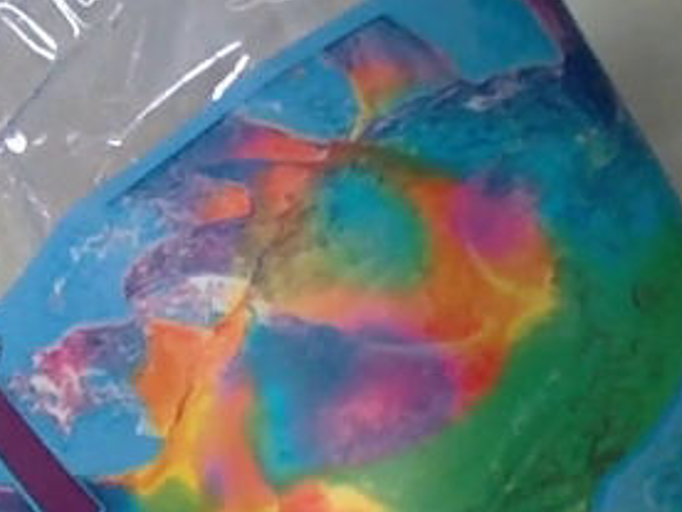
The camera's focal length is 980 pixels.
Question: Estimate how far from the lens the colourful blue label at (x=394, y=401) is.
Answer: 6.6 cm from the camera.

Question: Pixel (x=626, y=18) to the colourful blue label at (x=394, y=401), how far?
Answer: Looks like 5.9 cm.

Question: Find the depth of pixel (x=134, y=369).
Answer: Looks like 7.3 cm.

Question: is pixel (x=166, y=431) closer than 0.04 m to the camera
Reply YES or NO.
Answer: NO

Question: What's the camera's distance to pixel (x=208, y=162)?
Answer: Maybe 7.1 cm.

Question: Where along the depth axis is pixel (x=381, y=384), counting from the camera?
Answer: Looks like 6.6 cm.

